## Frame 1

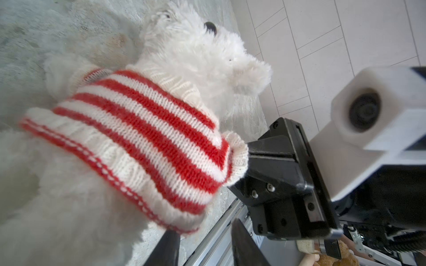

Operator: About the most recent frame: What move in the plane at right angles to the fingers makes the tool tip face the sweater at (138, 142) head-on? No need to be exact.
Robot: Left: 3 centimetres, then up: 5 centimetres.
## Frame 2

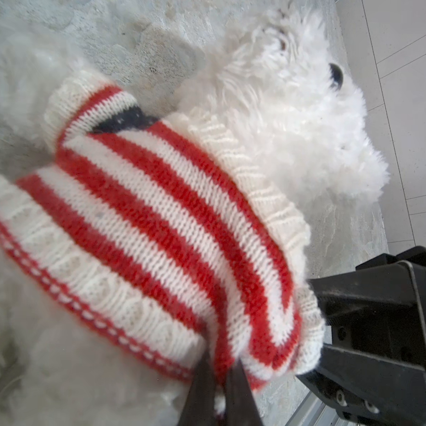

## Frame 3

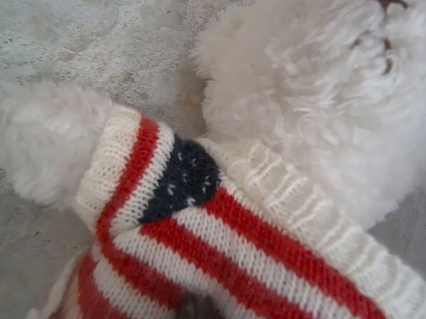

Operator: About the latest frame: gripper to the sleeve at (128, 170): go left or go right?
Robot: Left.
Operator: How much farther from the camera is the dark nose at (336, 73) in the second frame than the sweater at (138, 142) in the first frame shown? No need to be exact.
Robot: 5 centimetres.
